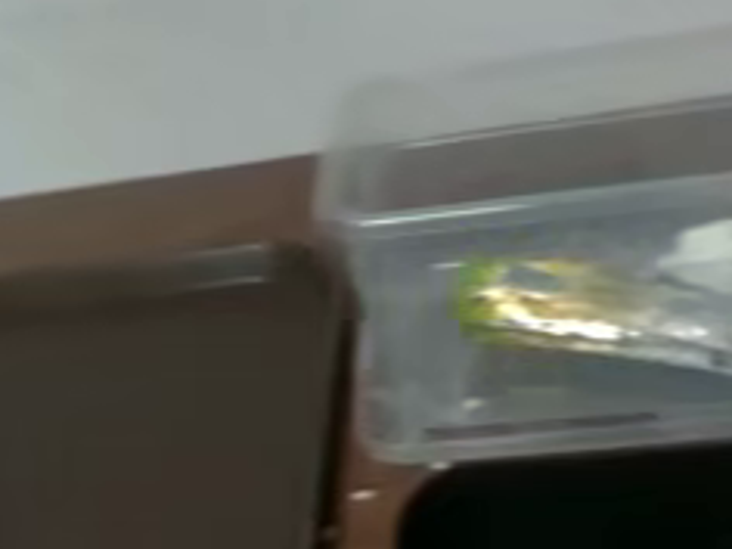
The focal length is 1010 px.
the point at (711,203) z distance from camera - 0.36 metres
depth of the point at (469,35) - 0.59 metres
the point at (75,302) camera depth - 0.53 metres
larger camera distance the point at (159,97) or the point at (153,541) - the point at (159,97)
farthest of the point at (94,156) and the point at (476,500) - the point at (94,156)
